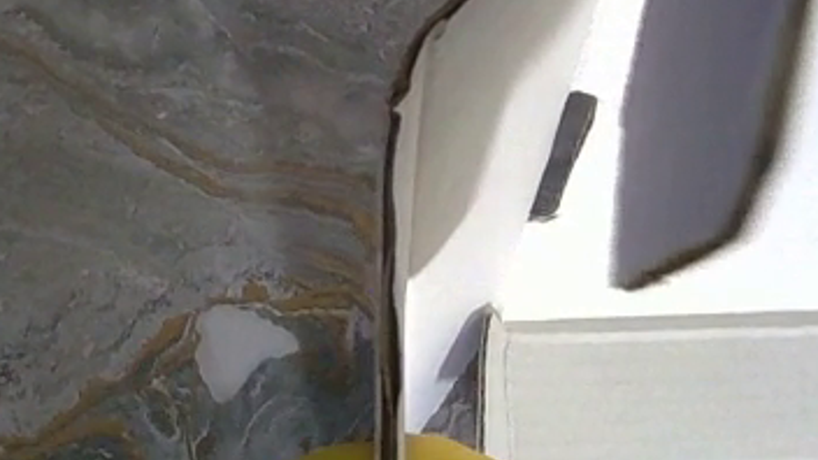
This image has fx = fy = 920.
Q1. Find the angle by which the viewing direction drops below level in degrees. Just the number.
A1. 58

